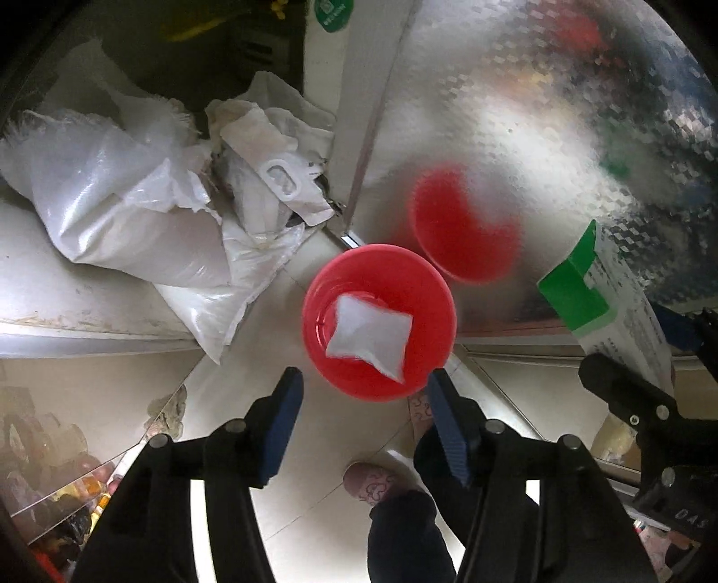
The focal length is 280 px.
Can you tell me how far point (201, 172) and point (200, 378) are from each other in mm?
468

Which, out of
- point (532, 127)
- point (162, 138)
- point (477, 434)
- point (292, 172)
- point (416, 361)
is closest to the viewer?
point (477, 434)

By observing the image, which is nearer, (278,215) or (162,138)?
(162,138)

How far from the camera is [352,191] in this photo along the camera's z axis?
0.34 metres

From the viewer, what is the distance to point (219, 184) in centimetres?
34.0

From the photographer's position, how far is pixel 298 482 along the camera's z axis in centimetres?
51.7

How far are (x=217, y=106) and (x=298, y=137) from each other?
110mm

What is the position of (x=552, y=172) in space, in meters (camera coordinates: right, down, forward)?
(0.126, -0.087, 0.134)

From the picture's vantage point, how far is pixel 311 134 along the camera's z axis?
0.882ft

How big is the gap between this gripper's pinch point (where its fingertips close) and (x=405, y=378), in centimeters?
28.5

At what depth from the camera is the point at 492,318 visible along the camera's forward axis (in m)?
0.35

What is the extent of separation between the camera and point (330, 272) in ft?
1.16

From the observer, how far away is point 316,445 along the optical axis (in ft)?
1.76

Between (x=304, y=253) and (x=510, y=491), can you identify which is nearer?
(x=510, y=491)

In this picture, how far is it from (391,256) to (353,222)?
0.392 ft

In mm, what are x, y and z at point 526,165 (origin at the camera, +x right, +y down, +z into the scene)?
(113, -95, 147)

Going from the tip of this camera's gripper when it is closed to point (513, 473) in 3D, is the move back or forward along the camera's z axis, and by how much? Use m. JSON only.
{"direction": "back", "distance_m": 0.076}

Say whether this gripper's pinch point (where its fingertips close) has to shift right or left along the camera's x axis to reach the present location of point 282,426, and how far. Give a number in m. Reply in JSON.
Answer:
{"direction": "left", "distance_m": 0.030}

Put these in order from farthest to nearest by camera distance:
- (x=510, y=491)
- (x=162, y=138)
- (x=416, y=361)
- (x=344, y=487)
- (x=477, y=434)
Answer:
(x=344, y=487) → (x=416, y=361) → (x=162, y=138) → (x=477, y=434) → (x=510, y=491)

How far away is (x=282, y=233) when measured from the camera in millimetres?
438

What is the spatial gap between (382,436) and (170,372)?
0.51 meters

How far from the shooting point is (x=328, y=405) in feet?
1.82

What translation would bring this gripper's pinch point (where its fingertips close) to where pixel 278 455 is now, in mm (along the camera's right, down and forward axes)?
(-31, 21, -48)

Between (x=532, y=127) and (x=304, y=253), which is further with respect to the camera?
(x=304, y=253)

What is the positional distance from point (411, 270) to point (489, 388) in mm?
421

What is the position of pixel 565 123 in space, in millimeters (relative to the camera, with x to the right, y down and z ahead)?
(117, -104, 98)

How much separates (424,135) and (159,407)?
70.2 cm
